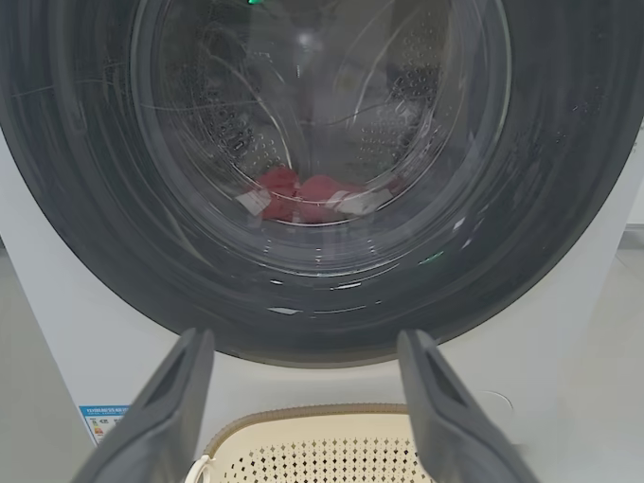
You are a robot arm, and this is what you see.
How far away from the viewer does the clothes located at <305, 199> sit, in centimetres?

Roughly 49.7 centimetres

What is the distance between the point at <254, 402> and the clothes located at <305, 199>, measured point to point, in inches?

Roughly 9.2 inches

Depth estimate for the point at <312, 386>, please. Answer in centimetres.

Roughly 49.6 centimetres

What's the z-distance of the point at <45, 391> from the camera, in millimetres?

Roughly 694 millimetres

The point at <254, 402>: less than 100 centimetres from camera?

Yes

